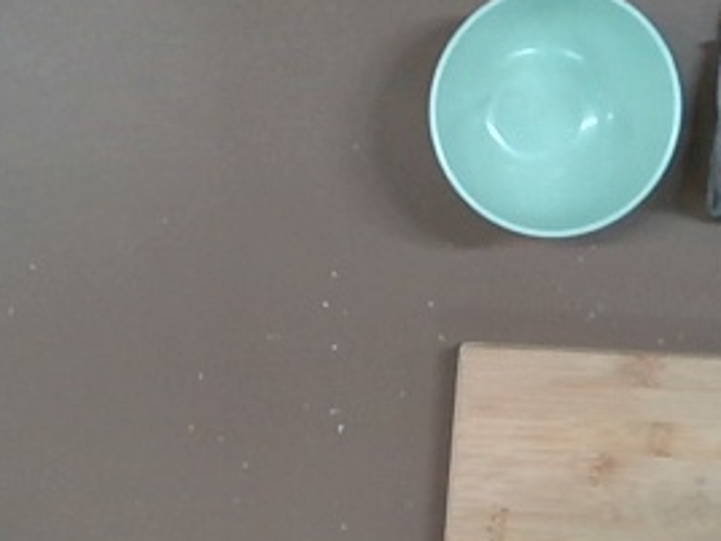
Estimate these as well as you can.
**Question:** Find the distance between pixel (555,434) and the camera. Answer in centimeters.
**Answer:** It's about 55.3 cm away.

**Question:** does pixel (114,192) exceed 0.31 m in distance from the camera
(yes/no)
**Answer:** yes

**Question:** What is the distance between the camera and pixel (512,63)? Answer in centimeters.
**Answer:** I'd estimate 52.8 cm.

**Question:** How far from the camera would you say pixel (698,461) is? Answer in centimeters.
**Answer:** Somewhere near 55.6 cm.

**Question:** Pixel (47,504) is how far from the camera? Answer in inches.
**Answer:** Looks like 22.5 in.

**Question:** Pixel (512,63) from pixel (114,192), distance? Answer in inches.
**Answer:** Approximately 8.6 in.

